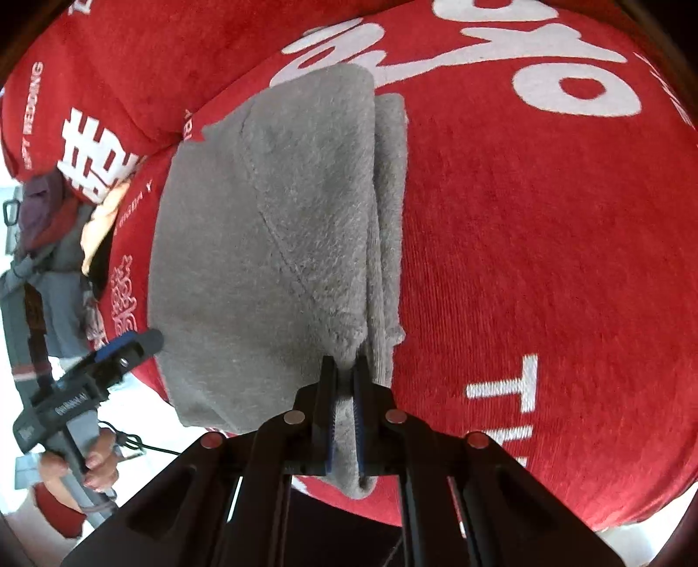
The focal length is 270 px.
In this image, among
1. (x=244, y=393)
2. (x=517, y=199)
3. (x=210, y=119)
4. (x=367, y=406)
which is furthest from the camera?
(x=210, y=119)

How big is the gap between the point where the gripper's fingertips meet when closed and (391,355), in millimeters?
26

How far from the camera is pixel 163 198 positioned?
8.03 inches

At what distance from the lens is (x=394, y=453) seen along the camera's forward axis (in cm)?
6.8

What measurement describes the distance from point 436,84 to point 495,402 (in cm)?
20.4

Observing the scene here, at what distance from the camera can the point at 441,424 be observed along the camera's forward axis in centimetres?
13.1

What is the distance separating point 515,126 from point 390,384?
0.17 m

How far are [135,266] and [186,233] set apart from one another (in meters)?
0.38

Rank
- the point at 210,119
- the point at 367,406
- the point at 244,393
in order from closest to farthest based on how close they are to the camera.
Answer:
1. the point at 367,406
2. the point at 244,393
3. the point at 210,119

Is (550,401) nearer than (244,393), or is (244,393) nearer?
(550,401)

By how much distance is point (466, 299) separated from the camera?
0.416 ft

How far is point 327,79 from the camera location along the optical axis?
123 mm

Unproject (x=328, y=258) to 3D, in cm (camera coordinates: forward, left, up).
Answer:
(11.6, 0.6, 1.7)

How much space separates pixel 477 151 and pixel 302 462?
0.548ft

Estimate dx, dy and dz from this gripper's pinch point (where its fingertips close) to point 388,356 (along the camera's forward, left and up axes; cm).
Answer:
(0.5, -2.3, 0.6)

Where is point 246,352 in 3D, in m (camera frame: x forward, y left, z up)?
(0.143, 0.054, -0.031)

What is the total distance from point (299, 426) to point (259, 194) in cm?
11.8

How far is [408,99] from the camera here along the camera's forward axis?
14.4 cm

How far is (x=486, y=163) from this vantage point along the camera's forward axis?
0.12 meters

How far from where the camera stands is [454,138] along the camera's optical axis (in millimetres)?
129

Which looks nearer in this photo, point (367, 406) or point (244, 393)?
point (367, 406)

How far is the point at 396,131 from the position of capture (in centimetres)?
12.7

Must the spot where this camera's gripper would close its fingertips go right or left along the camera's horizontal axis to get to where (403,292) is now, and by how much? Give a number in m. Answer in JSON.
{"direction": "right", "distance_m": 0.032}

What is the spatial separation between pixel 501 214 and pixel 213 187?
18.3 cm

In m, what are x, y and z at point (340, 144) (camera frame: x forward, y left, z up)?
(0.116, 0.001, 0.075)

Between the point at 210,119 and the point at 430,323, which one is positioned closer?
the point at 430,323

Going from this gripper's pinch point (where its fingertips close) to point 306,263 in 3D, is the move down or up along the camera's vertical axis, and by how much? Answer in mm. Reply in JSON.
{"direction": "up", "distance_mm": 51}
